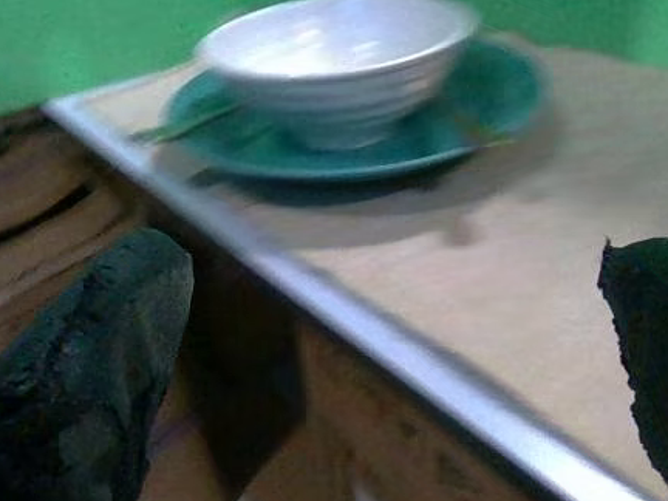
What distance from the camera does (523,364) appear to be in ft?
0.736

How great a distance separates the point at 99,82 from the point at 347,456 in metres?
0.449

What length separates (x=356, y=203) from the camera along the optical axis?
0.319 metres

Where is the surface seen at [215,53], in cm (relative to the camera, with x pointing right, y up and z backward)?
(-7.3, 12.2, -38.1)

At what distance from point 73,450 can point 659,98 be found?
419 mm

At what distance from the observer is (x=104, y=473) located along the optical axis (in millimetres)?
70

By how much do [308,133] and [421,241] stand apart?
0.082 metres

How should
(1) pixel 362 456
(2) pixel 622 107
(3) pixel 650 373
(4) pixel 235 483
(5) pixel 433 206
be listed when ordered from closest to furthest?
(3) pixel 650 373 < (5) pixel 433 206 < (2) pixel 622 107 < (1) pixel 362 456 < (4) pixel 235 483

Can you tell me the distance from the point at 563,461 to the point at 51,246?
58.0cm

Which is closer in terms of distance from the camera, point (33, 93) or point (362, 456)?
point (33, 93)

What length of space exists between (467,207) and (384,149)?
0.057 m

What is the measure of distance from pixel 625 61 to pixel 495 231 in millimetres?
231

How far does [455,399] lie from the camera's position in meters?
0.216

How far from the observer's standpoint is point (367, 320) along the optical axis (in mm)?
251

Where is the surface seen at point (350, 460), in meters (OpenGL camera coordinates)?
(0.018, -0.222, -0.679)

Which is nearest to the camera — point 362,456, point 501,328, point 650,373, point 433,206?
point 650,373

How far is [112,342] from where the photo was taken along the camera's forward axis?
2.89 inches

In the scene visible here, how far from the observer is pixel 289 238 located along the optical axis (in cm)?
30.3

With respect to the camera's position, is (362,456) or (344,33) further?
(362,456)

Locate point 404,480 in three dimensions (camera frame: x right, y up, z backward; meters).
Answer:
(0.063, -0.202, -0.562)

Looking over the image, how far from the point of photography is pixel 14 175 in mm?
814

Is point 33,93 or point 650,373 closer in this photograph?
point 650,373

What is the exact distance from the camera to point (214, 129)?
0.374 metres
